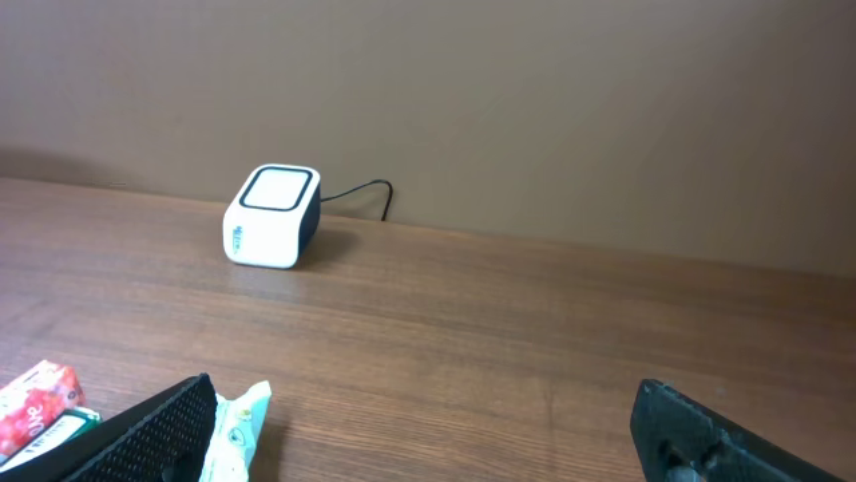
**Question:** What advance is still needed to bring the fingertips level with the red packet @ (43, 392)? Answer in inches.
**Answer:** 4.8 in

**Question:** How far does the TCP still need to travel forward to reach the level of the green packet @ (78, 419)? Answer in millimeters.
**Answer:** 118 mm

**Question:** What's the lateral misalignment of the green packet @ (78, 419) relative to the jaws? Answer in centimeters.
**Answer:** Left: 20.9 cm

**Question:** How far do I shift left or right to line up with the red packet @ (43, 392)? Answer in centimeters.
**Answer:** Left: 22.8 cm

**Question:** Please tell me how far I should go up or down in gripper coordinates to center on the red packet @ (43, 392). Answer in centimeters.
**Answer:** Down: 11.8 cm

